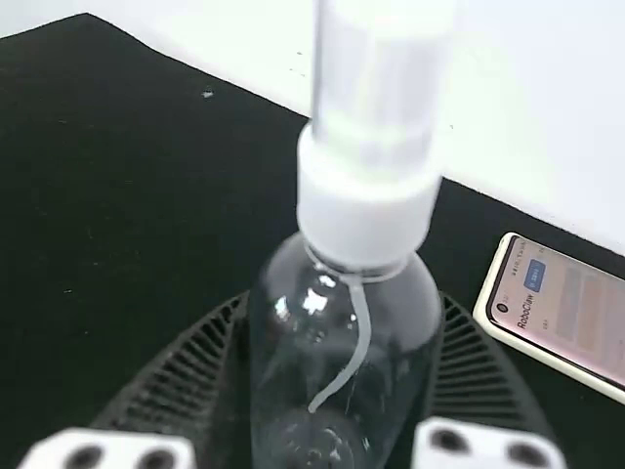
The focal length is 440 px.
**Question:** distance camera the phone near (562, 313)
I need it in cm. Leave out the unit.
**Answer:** 20.5

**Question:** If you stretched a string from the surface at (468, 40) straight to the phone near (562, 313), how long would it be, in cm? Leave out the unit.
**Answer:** 17.7

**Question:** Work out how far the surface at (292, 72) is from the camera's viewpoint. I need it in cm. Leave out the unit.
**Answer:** 35.5

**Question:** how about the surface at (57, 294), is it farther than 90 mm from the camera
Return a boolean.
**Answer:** true

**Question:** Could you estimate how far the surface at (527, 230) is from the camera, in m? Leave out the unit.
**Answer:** 0.264

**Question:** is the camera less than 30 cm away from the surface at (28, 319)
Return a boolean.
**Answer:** true

